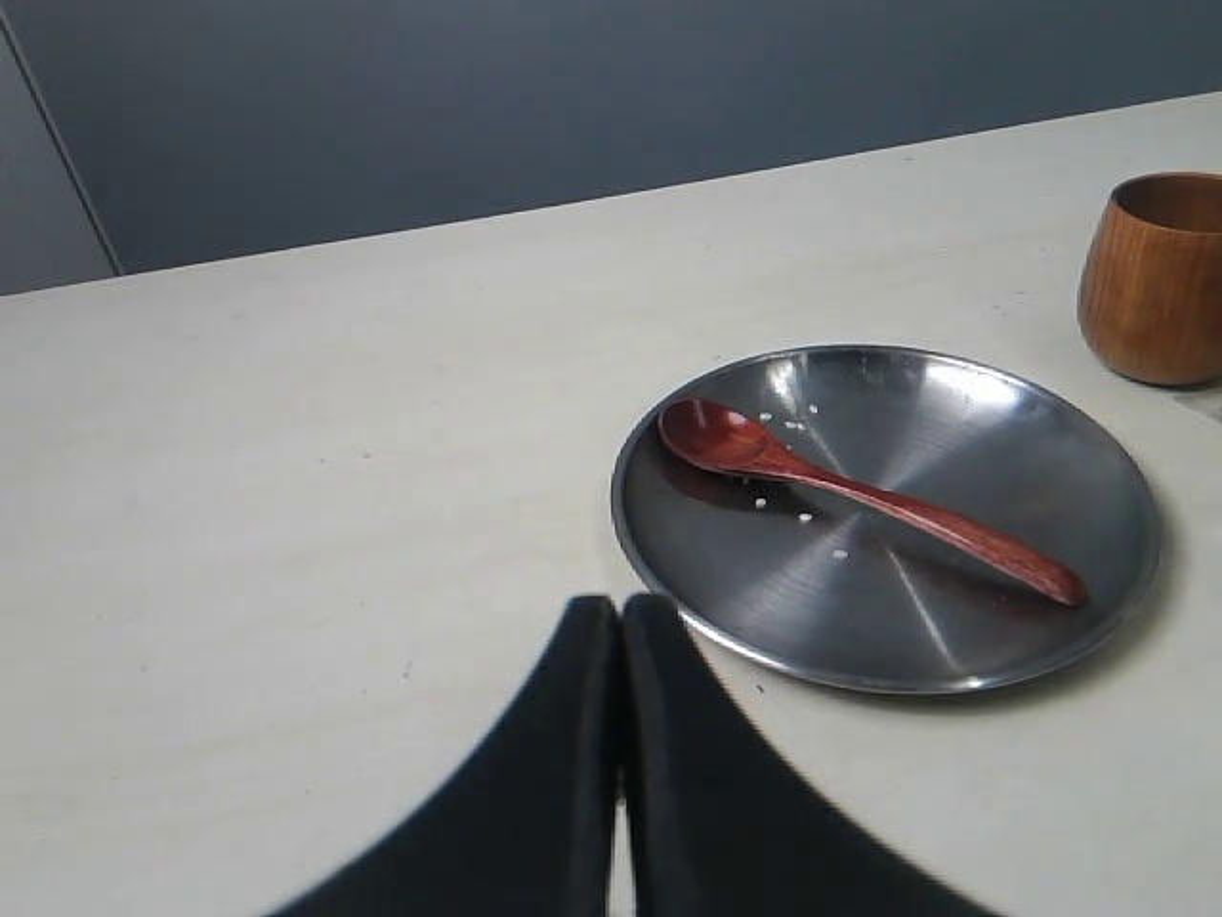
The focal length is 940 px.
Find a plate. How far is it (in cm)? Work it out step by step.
Position in the image: (812, 583)
Edges: (613, 519), (1158, 519)
Size in pixels = 1158 - 613 = 545 px
Real size ~ 19.8 cm
Depth = focal length * real size / size in pixels = 940 * 19.8 / 545 = 34.2 cm
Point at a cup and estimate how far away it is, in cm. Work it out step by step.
Position in the image: (1152, 277)
Edges: (1150, 176), (1150, 383)
Size in pixels = 383 - 176 = 207 px
Real size ~ 9.3 cm
Depth = focal length * real size / size in pixels = 940 * 9.3 / 207 = 42.2 cm
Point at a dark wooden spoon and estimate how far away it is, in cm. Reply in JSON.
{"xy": [701, 430], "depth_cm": 40.9}
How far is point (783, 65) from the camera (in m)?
0.925
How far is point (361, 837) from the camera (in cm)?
28.5
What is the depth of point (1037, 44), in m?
0.946
